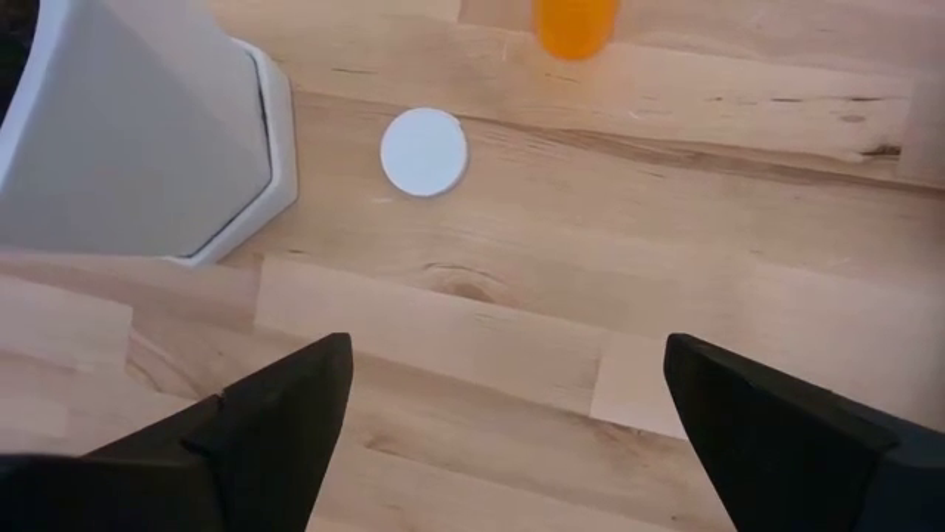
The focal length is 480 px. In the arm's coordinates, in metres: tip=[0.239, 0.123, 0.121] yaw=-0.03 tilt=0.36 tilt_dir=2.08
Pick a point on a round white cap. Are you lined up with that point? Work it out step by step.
Round white cap: at (424, 152)
Going straight down, the gripper lands at: (542, 292)
Error right in the picture ≈ -0.061 m
Error up in the picture ≈ 0.071 m
Picture right, in the arm's axes = (cos(yaw), sin(yaw)) = (cos(-0.03), sin(-0.03)) = (1.000, -0.030)
Picture up, in the arm's axes = (-sin(yaw), cos(yaw)) = (0.030, 1.000)
Move = error right × picture right + error up × picture up = -0.061 × (1.000, -0.030) + 0.071 × (0.030, 1.000) = (-0.059, 0.073) m
Goal = tip + move = (0.239, 0.123) + (-0.059, 0.073) = (0.180, 0.196) m
Length of the move = √((-0.059)² + 0.073²) = 0.094 m
Lined up (within 0.02 m)? 0.094 ≥ 0.02, so no
